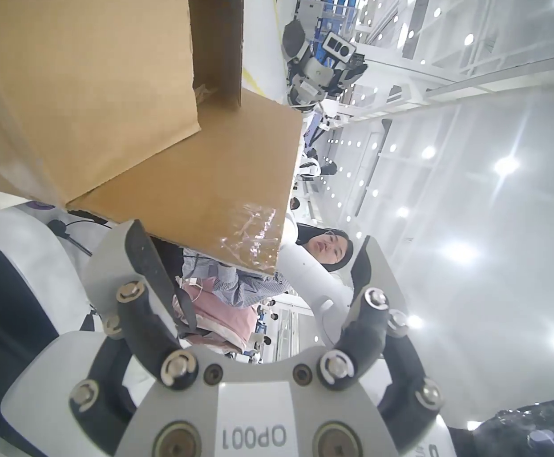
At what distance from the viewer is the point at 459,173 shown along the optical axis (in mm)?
4243

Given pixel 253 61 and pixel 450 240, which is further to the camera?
pixel 450 240

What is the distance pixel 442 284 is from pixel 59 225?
18.966 feet

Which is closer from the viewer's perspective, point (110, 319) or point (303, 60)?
point (110, 319)

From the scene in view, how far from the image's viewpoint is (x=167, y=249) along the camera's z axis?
76.8cm

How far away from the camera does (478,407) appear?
3597mm

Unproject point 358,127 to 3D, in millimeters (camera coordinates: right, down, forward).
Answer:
(2582, -3210, 6774)

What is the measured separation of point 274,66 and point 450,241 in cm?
520.9

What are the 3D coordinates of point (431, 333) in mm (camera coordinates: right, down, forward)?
(3313, 2255, 4574)

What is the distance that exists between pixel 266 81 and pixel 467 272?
17.749 feet

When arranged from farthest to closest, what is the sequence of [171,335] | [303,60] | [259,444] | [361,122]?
[361,122] → [303,60] → [171,335] → [259,444]

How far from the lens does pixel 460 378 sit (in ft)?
13.055

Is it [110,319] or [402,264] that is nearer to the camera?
[110,319]

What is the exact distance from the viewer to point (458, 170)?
427.9 centimetres

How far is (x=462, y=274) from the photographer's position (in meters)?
4.178

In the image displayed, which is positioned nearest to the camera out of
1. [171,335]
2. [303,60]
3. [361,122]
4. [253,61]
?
[171,335]

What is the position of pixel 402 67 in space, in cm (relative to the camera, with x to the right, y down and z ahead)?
(295.1, -375.0, 485.8)

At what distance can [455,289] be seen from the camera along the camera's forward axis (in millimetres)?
4246

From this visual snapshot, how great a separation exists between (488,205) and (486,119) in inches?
62.83

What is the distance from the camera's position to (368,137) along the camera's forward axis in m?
6.570

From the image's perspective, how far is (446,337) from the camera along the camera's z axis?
14.160ft

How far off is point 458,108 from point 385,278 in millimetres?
6056

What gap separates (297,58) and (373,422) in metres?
0.446
